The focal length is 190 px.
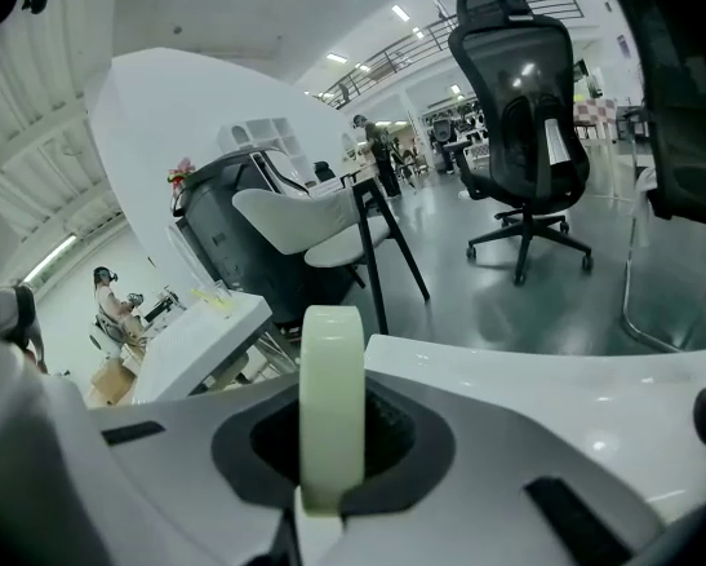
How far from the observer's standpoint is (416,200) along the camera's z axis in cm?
266.6

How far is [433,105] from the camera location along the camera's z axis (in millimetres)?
3964

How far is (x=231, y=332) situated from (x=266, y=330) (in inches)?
3.81

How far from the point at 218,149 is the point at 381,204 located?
2.35m

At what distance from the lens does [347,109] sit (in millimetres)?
4618

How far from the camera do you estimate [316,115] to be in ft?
9.27

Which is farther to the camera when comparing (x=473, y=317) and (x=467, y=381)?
(x=473, y=317)

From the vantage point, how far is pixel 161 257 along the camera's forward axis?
33.51 inches

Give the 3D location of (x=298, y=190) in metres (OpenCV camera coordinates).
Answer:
(-0.326, -0.561, 1.083)

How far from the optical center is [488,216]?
139.3cm

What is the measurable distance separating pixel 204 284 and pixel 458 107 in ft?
20.23

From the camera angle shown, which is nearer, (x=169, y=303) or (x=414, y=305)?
(x=414, y=305)

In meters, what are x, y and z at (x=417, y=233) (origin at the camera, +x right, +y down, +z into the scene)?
(0.587, -0.446, 1.695)

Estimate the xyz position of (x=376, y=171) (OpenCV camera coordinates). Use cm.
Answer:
(46.1, -211.8, 338.1)

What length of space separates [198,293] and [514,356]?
2.158 ft

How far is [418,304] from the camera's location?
0.96 metres

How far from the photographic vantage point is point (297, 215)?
546 mm

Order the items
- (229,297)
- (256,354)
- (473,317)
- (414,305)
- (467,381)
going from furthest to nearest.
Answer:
(256,354) > (414,305) > (473,317) > (229,297) > (467,381)

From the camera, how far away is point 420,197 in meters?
2.80

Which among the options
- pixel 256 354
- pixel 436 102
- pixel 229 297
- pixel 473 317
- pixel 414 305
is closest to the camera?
pixel 229 297

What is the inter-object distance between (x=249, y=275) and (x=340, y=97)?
7.03 meters

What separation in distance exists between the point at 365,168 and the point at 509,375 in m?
3.77

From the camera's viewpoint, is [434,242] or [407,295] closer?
[407,295]
